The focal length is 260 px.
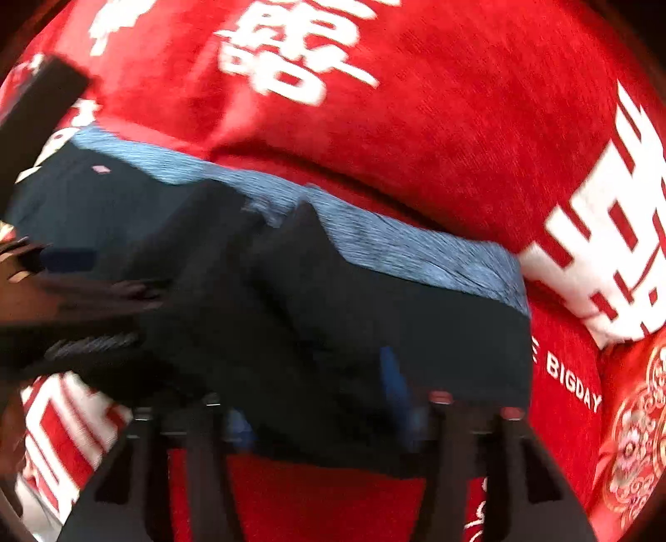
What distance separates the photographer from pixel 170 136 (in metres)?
0.25
